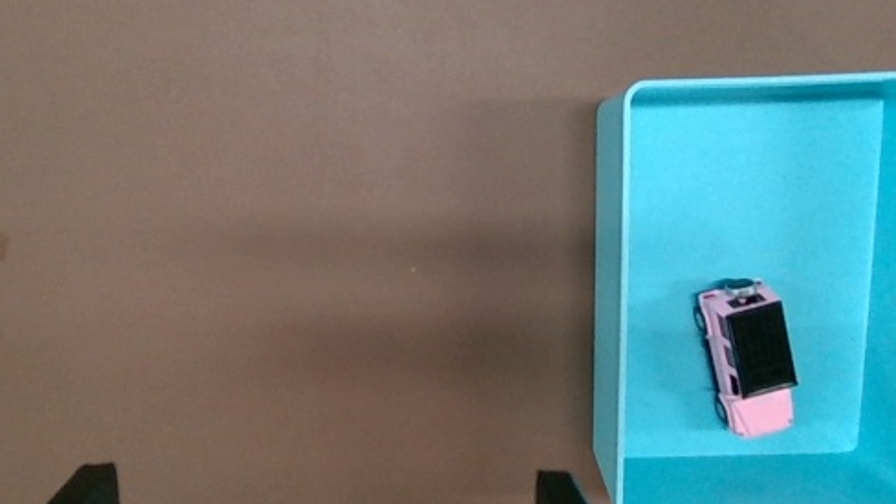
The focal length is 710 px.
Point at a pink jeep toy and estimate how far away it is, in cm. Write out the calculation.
Pixel: (739, 314)
Edge pixels: (713, 365), (788, 348)
Size in pixels = sqrt((788 - 713)^2 + (365 - 348)^2) = 77 px
True size: about 5.6 cm
Distance from the camera = focal length * true size / size in pixels = 710 * 5.6 / 77 = 51.6 cm
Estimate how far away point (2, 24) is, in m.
0.562
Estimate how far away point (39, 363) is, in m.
0.603
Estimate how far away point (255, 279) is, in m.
0.585
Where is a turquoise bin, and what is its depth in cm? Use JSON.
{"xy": [812, 186], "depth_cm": 55.8}
